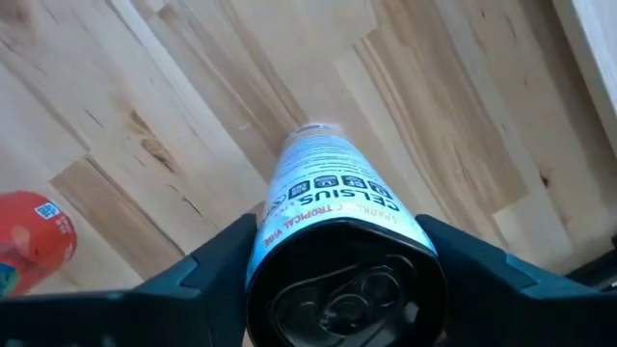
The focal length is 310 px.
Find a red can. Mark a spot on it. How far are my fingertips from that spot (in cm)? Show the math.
Where the fingertips would meet: at (344, 227), depth ≈ 10.9 cm
Red can: at (37, 231), depth ≈ 20.6 cm
Forward = object depth - fingertip depth = 20.6 - 10.9 = 9.7 cm
Right of the fingertips ≈ -19.5 cm
Down from the fingertips ≈ 2.0 cm
Distance = √(forward² + right² + down²) = √(9.7² + (-19.5)² + 2.0²) = 21.9 cm
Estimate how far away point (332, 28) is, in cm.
20.9
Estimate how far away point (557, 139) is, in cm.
23.5
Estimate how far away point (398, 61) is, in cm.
21.6
